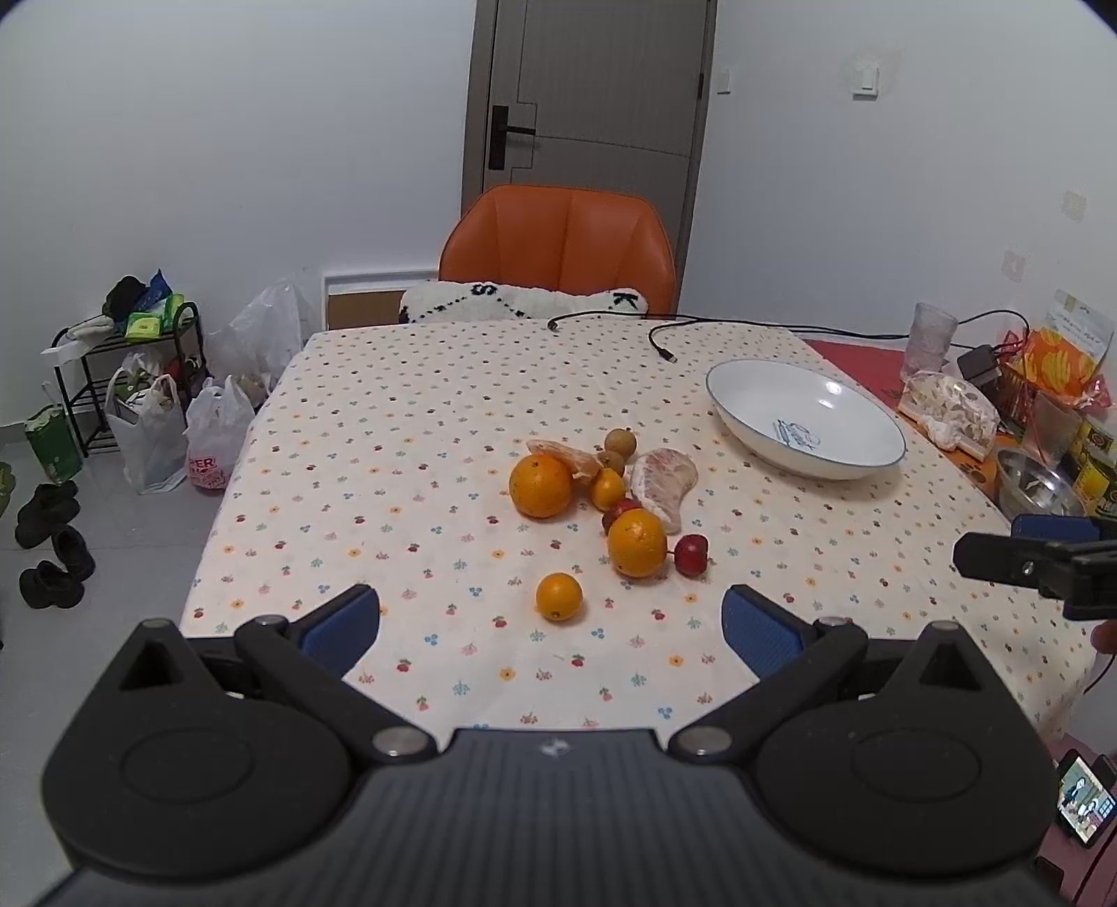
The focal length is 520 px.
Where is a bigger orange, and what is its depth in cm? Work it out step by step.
Pixel: (636, 543)
Edge pixels: (637, 508), (637, 578)
Size in pixels = 578 − 508 = 70 px
Actual size ≈ 4.0 cm
Depth = focal length × actual size ÷ size in pixels = 520 × 4.0 ÷ 70 = 29.7 cm
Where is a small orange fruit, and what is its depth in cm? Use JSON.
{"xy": [609, 487], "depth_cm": 34.5}
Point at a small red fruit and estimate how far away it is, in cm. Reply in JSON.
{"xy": [690, 554], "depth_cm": 29.9}
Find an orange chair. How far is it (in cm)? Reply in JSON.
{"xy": [558, 245], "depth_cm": 101.3}
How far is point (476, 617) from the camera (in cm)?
27.0
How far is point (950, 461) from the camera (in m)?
0.477
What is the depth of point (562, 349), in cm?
59.7
